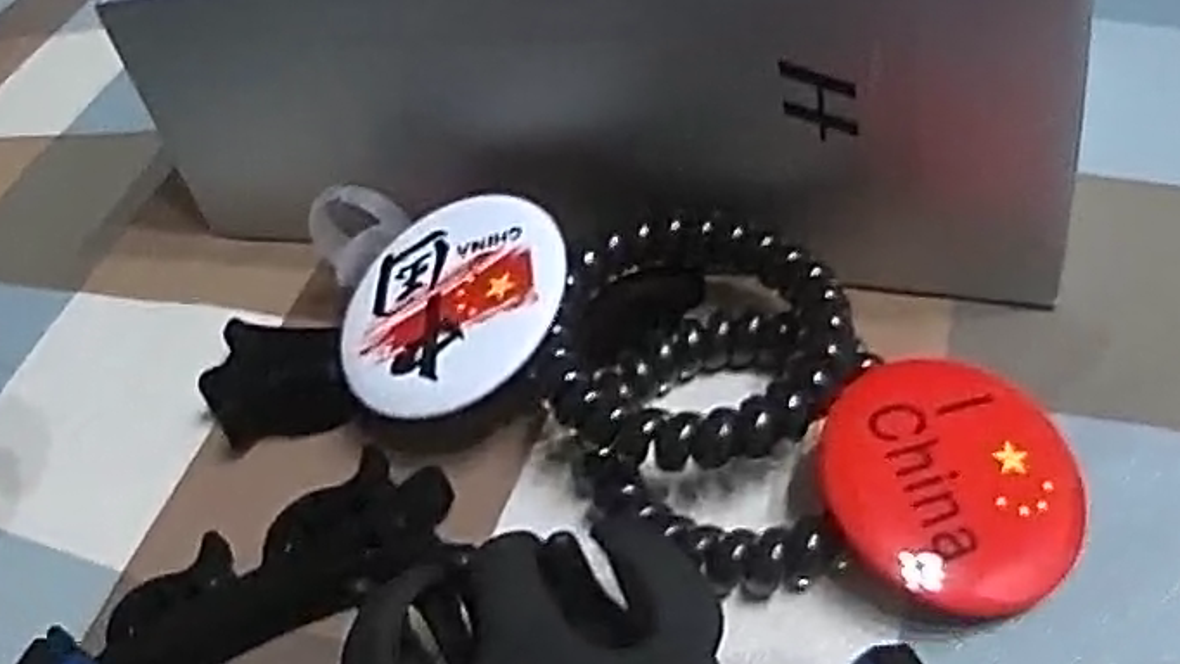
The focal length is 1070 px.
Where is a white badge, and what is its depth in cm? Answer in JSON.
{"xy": [438, 310], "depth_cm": 17.1}
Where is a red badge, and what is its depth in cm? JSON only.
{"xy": [950, 485], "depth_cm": 13.6}
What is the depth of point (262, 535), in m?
0.176
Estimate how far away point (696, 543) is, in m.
0.146
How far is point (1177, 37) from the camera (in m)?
0.204
